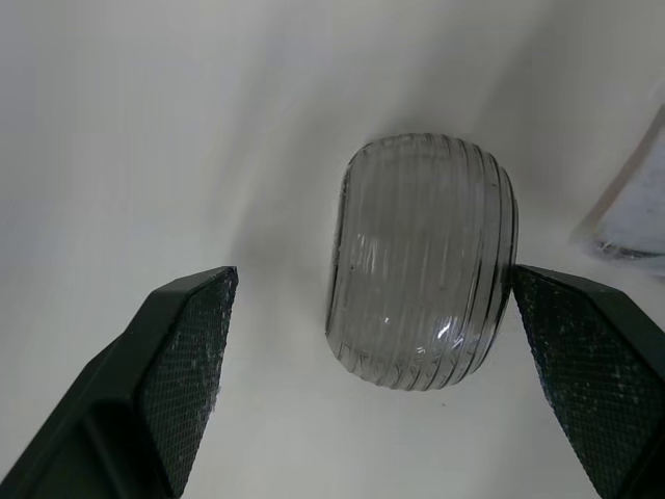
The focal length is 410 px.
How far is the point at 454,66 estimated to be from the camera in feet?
0.331

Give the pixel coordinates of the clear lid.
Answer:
(425, 272)

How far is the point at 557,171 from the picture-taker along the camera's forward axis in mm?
105

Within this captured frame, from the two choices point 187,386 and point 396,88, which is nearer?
point 187,386

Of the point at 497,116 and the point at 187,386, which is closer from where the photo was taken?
the point at 187,386

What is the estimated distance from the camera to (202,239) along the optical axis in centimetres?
11.2

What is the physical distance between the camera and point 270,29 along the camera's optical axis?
0.101m

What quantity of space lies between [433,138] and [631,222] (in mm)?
58

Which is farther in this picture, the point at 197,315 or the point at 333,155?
the point at 333,155

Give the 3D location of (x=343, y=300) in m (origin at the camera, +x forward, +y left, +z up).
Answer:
(0.092, -0.002, -0.011)

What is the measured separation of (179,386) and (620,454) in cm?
7.1

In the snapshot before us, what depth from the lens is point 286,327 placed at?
0.114 m

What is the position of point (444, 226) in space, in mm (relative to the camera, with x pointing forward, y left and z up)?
(86, -23, 5)

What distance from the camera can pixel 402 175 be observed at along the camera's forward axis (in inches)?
3.45

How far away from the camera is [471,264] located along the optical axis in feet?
0.286

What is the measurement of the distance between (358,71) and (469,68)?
0.028m

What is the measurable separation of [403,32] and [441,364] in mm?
81

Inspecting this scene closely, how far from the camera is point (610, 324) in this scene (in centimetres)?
6.6
